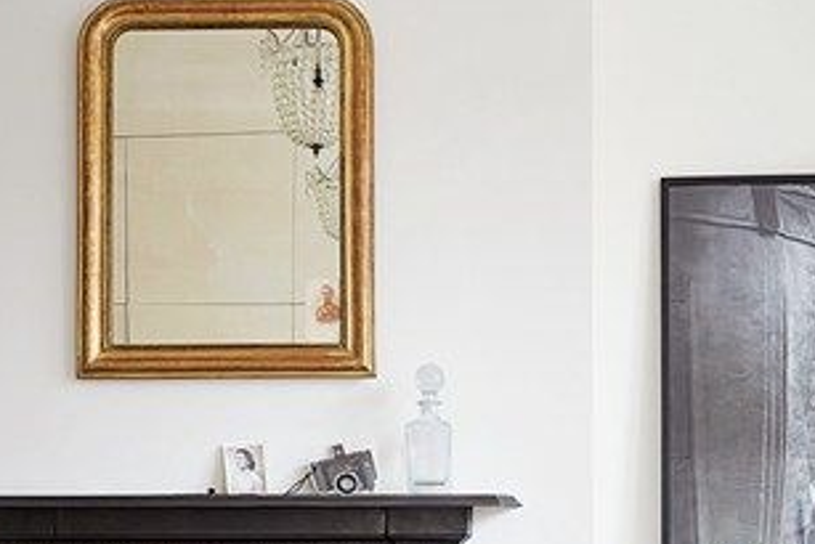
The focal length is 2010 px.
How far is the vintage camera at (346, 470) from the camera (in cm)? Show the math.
Edge pixels: (307, 473), (377, 473)
Physical size ≈ 15.1 cm
Size in pixels = 377 - 307 = 70 px
Distance from the camera = focal length * physical size / size in pixels = 2010 * 15.1 / 70 = 433.6 cm
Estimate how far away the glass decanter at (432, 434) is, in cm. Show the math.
Edge pixels: (429, 363), (429, 490)
Physical size ≈ 27.2 cm
Size in pixels = 490 - 363 = 127 px
Distance from the camera = focal length * physical size / size in pixels = 2010 * 27.2 / 127 = 430.5 cm
